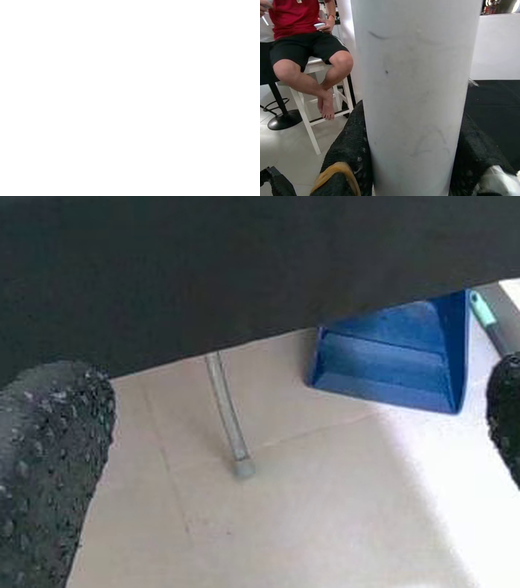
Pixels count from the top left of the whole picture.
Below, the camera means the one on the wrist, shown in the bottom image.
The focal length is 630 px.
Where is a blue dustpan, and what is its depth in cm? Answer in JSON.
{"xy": [392, 358], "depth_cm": 91.0}
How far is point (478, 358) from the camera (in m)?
1.024
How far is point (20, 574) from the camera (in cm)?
6.7
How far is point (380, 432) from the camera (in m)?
0.947
